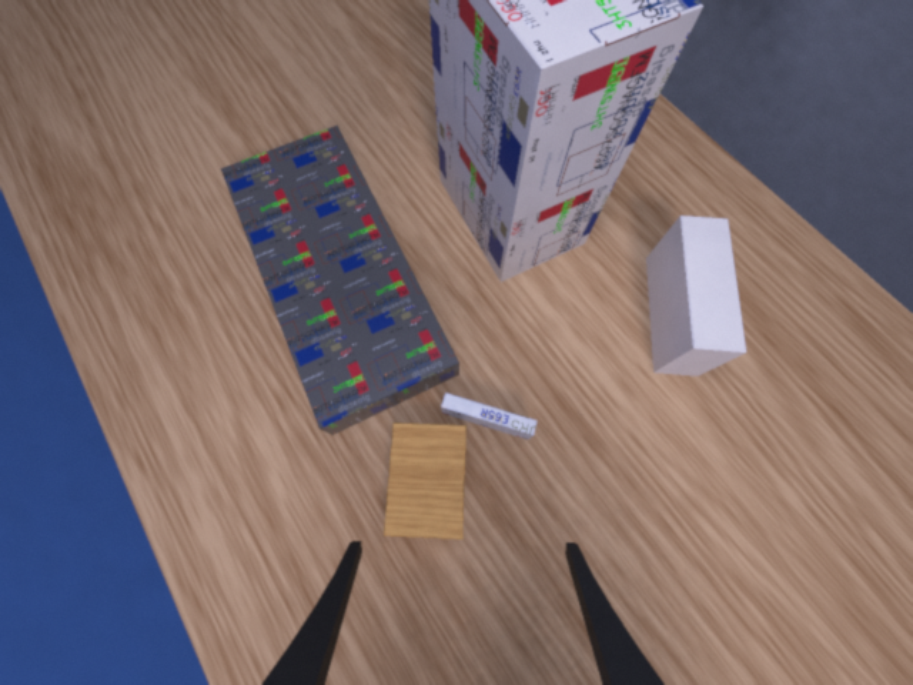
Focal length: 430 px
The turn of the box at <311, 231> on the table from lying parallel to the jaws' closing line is 64 degrees.
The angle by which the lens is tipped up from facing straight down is 19 degrees.
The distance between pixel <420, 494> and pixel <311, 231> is 0.206 meters.
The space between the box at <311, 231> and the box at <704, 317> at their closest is 0.144 meters.
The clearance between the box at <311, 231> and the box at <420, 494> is 0.014 meters.
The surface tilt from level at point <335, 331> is 0 degrees.
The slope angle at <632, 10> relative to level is 0 degrees.
